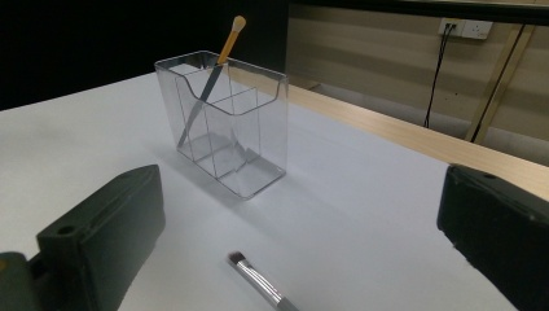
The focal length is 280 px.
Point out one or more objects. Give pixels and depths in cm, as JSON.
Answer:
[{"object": "brush", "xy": [259, 280], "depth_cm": 19.0}, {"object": "organizer", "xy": [223, 123], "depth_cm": 22.0}]

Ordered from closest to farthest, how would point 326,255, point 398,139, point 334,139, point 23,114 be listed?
point 326,255 < point 334,139 < point 398,139 < point 23,114

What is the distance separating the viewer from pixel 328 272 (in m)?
0.195

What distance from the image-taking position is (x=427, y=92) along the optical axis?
51.25 inches

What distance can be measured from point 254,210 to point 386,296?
11.9 cm

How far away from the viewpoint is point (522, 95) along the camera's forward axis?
1113 mm

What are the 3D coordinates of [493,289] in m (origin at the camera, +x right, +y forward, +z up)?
(0.144, 0.183, -0.088)

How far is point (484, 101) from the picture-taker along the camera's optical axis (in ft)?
3.903

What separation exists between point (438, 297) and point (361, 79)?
1435 mm

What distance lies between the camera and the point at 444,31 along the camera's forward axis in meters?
1.134

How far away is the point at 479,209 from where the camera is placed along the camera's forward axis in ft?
0.234

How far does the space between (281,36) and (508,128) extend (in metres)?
1.072

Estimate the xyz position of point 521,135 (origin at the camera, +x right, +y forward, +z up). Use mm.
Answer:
(1058, 1196, 83)

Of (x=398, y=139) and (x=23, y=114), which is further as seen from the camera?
(x=23, y=114)

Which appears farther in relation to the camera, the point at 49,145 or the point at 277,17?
the point at 277,17

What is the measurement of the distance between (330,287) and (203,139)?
6.36 inches

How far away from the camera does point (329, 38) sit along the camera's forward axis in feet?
4.873

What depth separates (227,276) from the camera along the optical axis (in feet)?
0.640
